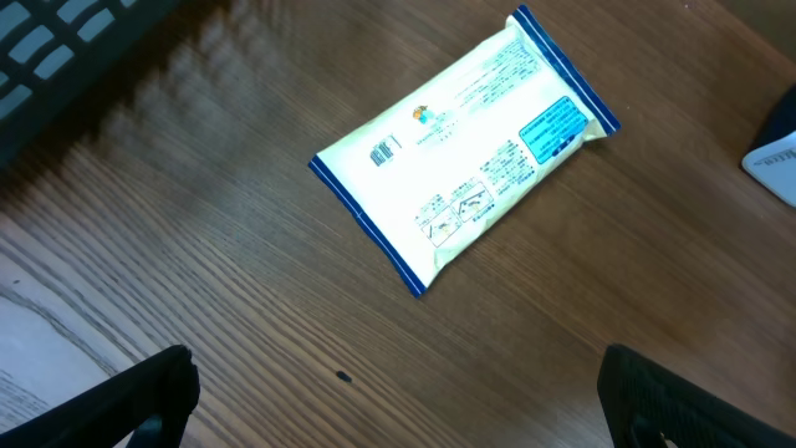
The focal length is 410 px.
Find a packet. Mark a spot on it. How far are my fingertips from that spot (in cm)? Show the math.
Where the fingertips would meet: pixel (393, 368), depth ≈ 9.5 cm
Packet: pixel (432, 169), depth ≈ 32.6 cm
Forward = object depth - fingertip depth = 32.6 - 9.5 = 23.1 cm
Right of the fingertips ≈ 2.9 cm
Down from the fingertips ≈ -7.9 cm
Total distance = √(forward² + right² + down²) = √(23.1² + 2.9² + (-7.9)²) = 24.6 cm
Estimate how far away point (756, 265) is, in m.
0.383
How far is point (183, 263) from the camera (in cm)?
30.8
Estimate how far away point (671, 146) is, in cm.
39.0
